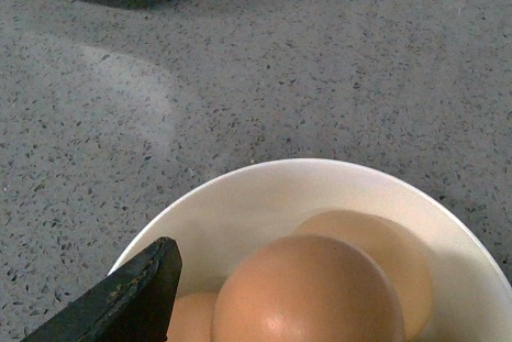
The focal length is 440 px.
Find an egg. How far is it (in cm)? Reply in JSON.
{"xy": [308, 327], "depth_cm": 8.0}
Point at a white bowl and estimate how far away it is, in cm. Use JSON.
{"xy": [479, 334], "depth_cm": 12.6}
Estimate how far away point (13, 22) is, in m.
0.27
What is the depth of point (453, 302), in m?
0.14
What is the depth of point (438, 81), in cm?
24.3
